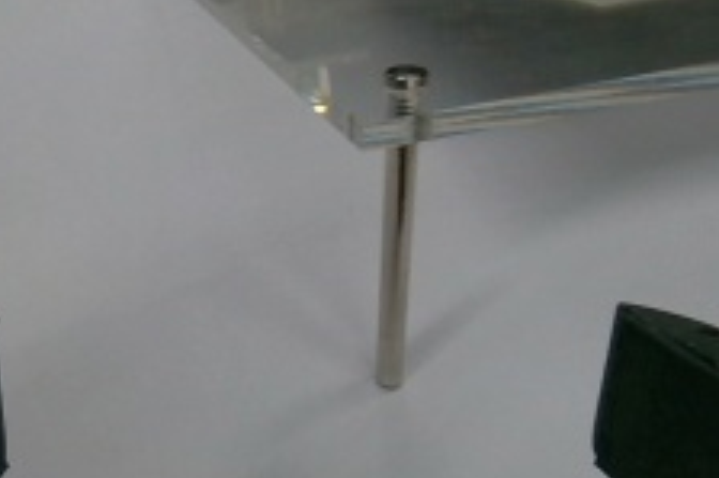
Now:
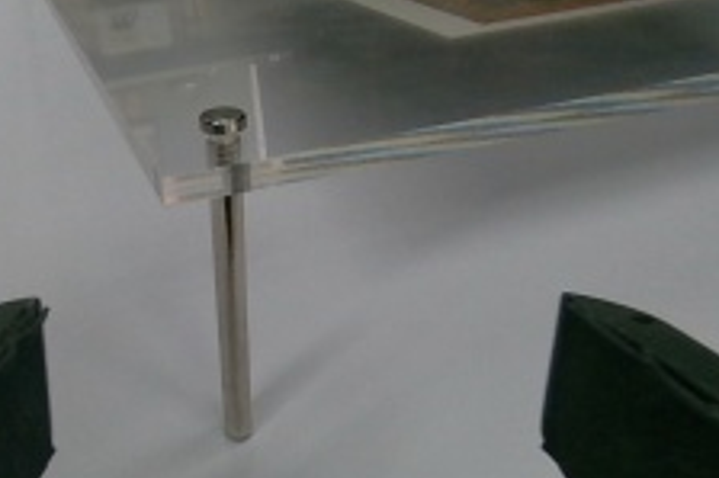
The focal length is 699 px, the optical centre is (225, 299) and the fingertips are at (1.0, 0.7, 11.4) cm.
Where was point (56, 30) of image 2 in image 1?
[199, 13]
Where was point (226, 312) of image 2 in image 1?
[391, 261]
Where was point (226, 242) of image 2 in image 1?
[398, 192]
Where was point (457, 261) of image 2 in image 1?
[601, 227]
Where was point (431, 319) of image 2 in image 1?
[575, 280]
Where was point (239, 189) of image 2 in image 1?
[420, 138]
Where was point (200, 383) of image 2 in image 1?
[352, 334]
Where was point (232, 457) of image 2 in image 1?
[380, 404]
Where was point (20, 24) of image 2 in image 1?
[153, 12]
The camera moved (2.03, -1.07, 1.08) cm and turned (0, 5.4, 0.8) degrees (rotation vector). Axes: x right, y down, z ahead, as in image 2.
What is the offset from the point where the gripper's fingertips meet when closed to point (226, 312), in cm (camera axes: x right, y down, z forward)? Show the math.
Match in image 1: (391, 261)
Lens distortion: small
Corrected for the turn = (391, 261) rotated by (0, -5.4, -0.8) degrees = (322, 260)
Parallax in x = 322 − 226 = 96 px
Pixels from centre = 322 − 225 = 97 px
Depth = (focal length × move right − pixels from centre × move ahead) ÷ parallax = (699 × 2.03 − 97 × 1.08) ÷ 96 = (1418.97 − 104.76) ÷ 96 = 1314.21 ÷ 96 = 13.7 cm
Right of the camera = (x − centre x) × depth ÷ focal length = (226 − 225) × 13.7 ÷ 699 = 0.0 cm
Down from the camera = (y − centre y) × depth ÷ focal length = (312 − 299) × 13.7 ÷ 699 = 0.3 cm
From the fingertips = (right, down, depth) − fingertips = (0.0, 0.3, 13.7) − (1.0, 0.7, 11.4) = (-1.0, -0.4, 2.3) cm
Between the fingers? no
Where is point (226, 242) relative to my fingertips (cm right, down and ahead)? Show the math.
Match in image 1: (398, 192)
Lens distortion: small
Corrected for the turn = (398, 192) rotated by (0, -5.4, -0.8) degrees = (328, 192)
Parallax in x = 328 − 226 = 102 px
Pixels from centre = 328 − 225 = 103 px
Depth = (focal length × move right − pixels from centre × move ahead) ÷ parallax = (699 × 2.03 − 103 × 1.08) ÷ 102 = (1418.97 − 111.24) ÷ 102 = 1307.73 ÷ 102 = 12.8 cm
Right of the camera = (x − centre x) × depth ÷ focal length = (226 − 225) × 12.8 ÷ 699 = 0.0 cm
Down from the camera = (y − centre y) × depth ÷ focal length = (242 − 299) × 12.8 ÷ 699 = -1.0 cm
From the fingertips = (right, down, depth) − fingertips = (0.0, -1.0, 12.8) − (1.0, 0.7, 11.4) = (-1.0, -1.7, 1.4) cm
Between the fingers? no
